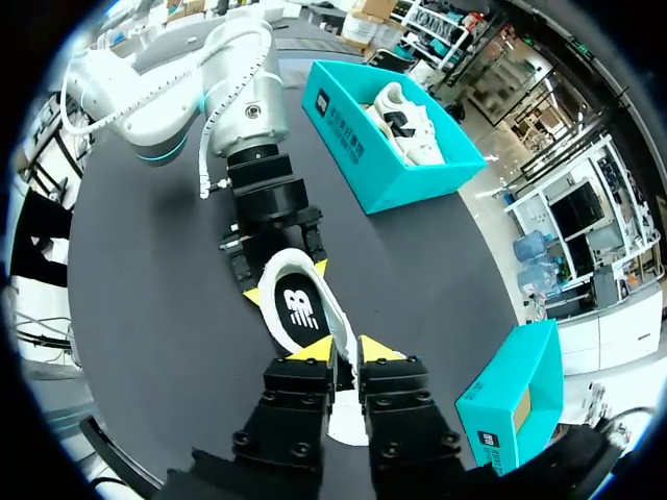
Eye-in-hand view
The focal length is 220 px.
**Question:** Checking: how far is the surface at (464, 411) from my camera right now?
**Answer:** 31.0 centimetres

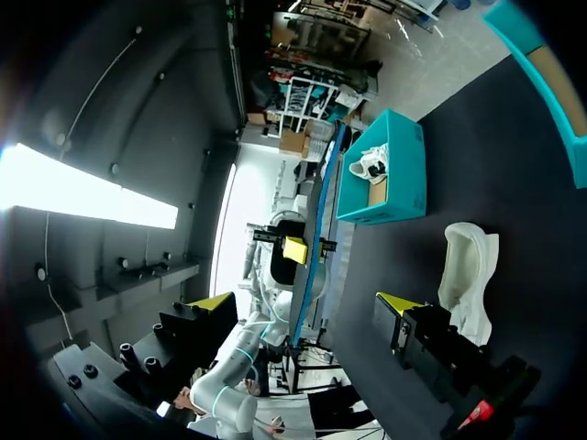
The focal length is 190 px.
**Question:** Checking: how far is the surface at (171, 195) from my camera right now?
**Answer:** 321.1 centimetres

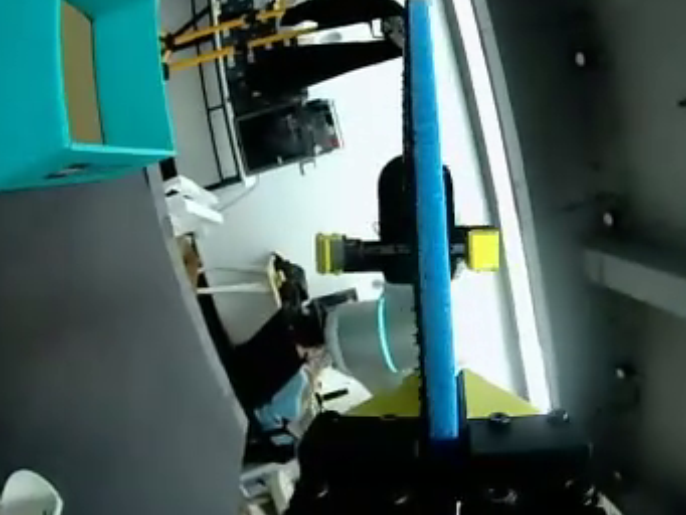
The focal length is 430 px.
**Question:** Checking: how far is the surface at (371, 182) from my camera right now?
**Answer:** 314.7 centimetres

